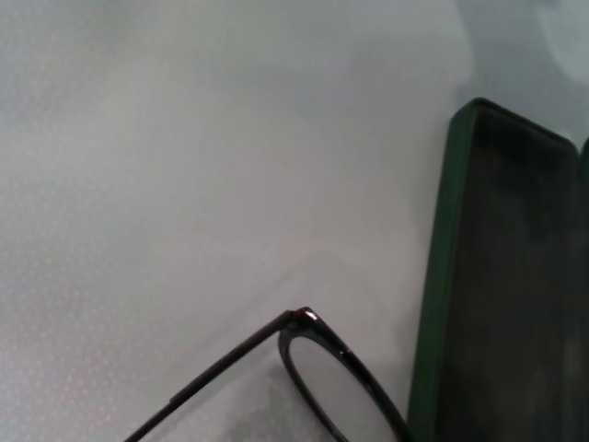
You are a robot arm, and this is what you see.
Give me the range from the camera to the point at [474, 38].
27.5 centimetres.

Less than 10 centimetres between the lens and the point at [192, 319]?
No.

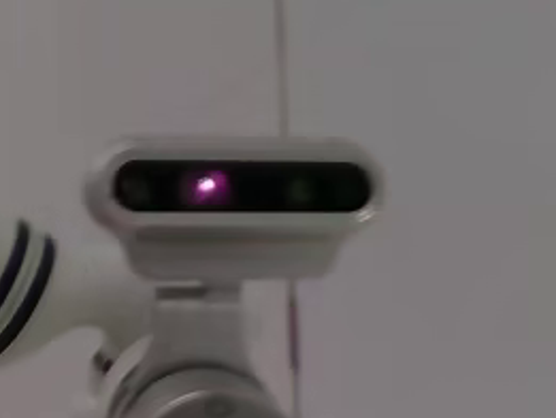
Give me the range from the camera to the point at [35, 416].
73.1 centimetres.

Less than 57 centimetres between the lens and the point at [437, 348]?
No.

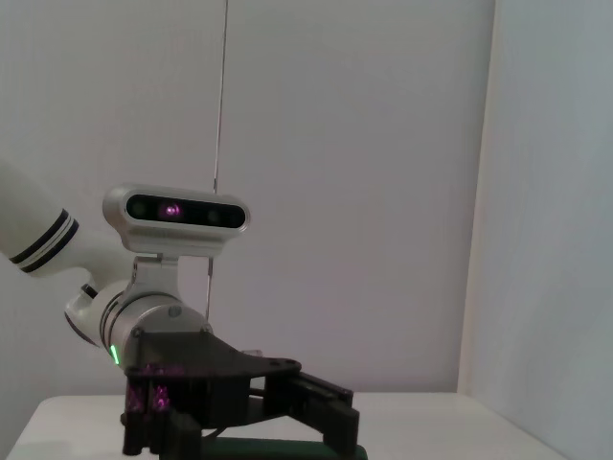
Give me the range from the camera to the point at [262, 134].
72.9 centimetres.

Less than 30 centimetres between the lens and the point at [435, 343]?
No.

